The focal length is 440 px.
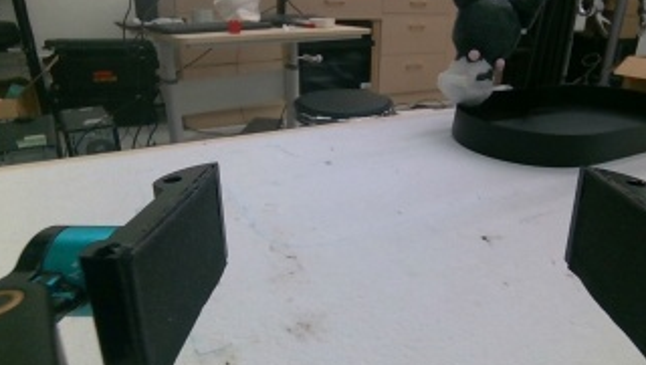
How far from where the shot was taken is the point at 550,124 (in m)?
0.54

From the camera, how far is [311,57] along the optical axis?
7.455 ft

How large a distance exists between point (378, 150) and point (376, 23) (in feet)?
7.36

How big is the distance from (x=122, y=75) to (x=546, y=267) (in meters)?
2.27

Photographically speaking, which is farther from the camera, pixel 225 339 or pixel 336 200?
pixel 336 200

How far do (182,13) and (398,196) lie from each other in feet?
5.54

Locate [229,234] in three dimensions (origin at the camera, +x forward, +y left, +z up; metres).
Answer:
(0.289, 0.060, -0.034)

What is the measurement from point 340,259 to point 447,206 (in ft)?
0.38

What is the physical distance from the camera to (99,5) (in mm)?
2512

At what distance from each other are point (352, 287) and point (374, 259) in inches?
1.26

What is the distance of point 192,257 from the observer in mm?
79

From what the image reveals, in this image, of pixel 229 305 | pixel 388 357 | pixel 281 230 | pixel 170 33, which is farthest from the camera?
pixel 170 33

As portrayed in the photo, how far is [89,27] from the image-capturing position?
8.292 feet

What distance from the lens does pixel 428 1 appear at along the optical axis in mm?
2621

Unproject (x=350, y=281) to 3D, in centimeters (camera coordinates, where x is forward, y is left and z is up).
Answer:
(23.8, -1.5, -5.3)

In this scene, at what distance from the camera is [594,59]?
2.53 m

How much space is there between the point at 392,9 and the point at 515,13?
7.412ft

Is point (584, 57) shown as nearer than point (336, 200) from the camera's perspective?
No

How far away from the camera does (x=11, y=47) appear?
247.4 centimetres

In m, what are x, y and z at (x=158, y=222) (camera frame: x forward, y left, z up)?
(0.070, 0.025, -0.006)

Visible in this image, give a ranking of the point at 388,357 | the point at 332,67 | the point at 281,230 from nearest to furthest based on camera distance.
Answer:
the point at 388,357
the point at 281,230
the point at 332,67

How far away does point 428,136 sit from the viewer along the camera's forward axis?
52.6 centimetres

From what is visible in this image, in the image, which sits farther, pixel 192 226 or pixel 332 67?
pixel 332 67
